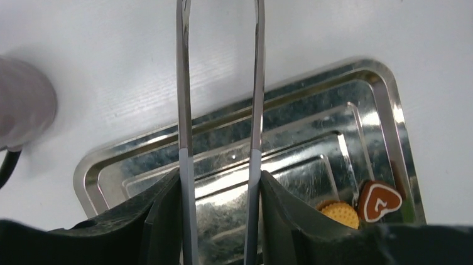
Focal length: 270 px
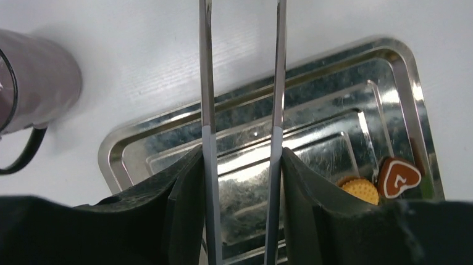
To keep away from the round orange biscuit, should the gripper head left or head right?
Left
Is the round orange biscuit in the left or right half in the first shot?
Right
